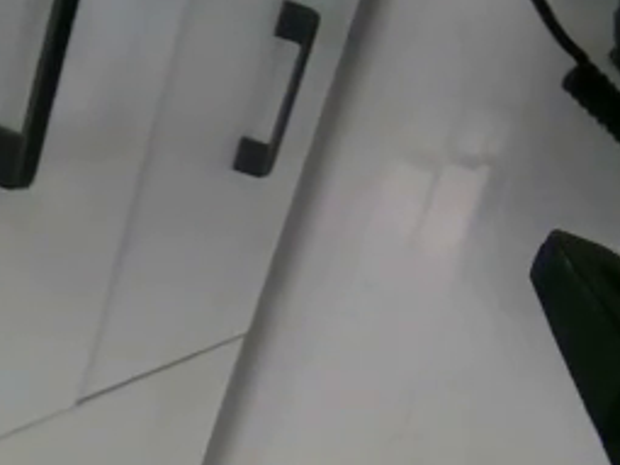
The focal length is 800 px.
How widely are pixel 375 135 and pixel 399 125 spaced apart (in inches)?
0.79

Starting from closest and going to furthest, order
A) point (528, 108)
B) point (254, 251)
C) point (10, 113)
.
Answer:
point (10, 113) → point (254, 251) → point (528, 108)

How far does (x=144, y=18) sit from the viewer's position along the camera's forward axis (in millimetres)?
318

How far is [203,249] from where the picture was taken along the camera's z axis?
418 mm

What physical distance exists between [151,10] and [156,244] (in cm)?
11.1

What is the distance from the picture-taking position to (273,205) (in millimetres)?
468

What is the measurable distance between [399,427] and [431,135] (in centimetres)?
22.7

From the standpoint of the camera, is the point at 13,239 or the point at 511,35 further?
the point at 511,35

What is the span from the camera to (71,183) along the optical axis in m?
0.312

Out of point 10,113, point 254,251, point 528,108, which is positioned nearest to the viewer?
point 10,113

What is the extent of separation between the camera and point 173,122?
1.176ft

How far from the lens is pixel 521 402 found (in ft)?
2.012

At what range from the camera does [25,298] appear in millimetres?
311

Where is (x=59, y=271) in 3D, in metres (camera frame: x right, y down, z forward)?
(-0.105, 0.016, 0.324)

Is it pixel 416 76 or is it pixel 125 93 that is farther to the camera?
pixel 416 76

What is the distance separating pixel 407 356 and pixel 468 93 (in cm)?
20.1

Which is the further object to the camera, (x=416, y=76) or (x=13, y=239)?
(x=416, y=76)

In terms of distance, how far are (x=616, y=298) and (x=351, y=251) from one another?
53.6cm

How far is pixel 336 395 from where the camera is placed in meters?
0.661

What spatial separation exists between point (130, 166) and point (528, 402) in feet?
1.283

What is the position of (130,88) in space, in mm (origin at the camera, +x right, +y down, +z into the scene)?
(-73, -58, 325)

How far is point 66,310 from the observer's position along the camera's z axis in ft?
1.106

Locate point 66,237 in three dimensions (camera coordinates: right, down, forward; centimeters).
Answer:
(-10.0, 0.2, 32.0)
